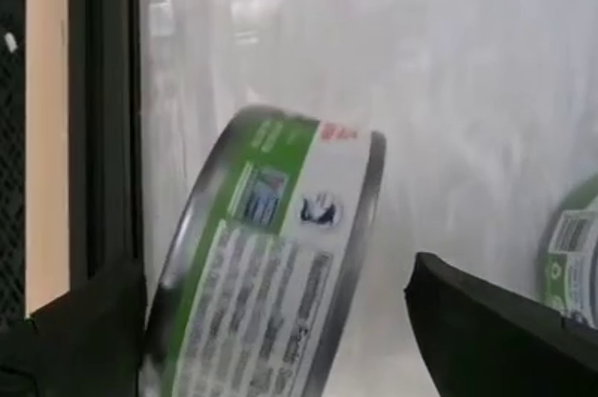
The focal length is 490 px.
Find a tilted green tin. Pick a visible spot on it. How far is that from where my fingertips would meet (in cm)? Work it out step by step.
Where the fingertips would meet: at (275, 282), depth: about 11.0 cm
Tilted green tin: at (262, 290), depth: about 8.6 cm
Ahead = object depth - fingertip depth = 8.6 - 11.0 = -2.4 cm
Right of the fingertips: about -0.4 cm
Down from the fingertips: about -0.3 cm
Distance = sqrt(ahead^2 + right^2 + down^2) = sqrt((-2.4)^2 + (-0.4)^2 + (-0.3)^2) = 2.5 cm
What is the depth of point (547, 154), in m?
0.16
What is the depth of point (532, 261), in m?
0.16
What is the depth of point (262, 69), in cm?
17.5
